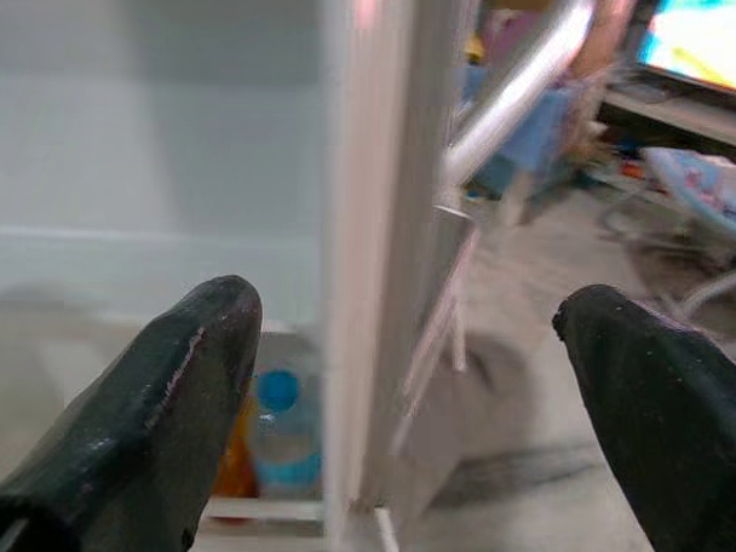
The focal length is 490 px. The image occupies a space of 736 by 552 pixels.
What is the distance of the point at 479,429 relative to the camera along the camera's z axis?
961 mm

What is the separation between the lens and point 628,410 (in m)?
0.079

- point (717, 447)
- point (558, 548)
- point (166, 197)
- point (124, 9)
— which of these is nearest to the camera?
point (717, 447)

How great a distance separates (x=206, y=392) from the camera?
0.073m

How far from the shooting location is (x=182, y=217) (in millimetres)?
277

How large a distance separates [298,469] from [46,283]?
23.7 cm

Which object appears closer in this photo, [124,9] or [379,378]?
[124,9]

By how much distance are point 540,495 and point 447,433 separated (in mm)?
194

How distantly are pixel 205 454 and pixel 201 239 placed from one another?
0.749 feet

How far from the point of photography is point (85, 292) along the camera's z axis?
0.280m

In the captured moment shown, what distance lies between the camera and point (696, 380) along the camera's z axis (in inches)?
2.55

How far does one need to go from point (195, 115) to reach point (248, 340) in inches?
7.18

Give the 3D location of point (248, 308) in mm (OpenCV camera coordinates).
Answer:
(-22, 6, 93)

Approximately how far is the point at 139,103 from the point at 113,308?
0.370 ft

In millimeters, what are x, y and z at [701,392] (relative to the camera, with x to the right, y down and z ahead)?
(44, 15, 63)

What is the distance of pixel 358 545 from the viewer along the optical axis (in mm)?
795

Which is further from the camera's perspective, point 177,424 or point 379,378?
point 379,378

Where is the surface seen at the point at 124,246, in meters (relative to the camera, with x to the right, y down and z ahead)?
(-0.143, -0.017, 0.290)

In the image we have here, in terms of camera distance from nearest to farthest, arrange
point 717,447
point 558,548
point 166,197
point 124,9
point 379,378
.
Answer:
point 717,447
point 124,9
point 166,197
point 379,378
point 558,548

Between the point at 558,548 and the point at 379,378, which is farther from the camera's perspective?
the point at 558,548

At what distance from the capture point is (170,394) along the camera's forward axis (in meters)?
0.063

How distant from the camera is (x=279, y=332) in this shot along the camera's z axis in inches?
10.44

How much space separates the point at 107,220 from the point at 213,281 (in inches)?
8.75
